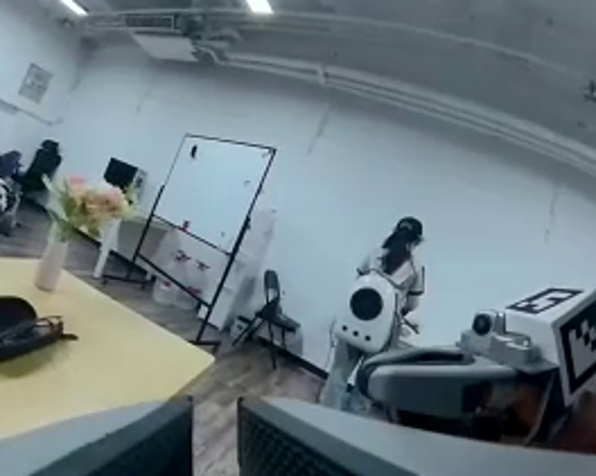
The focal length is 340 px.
Query: Find the whiteboard and give the pixel.
Result: 208,206
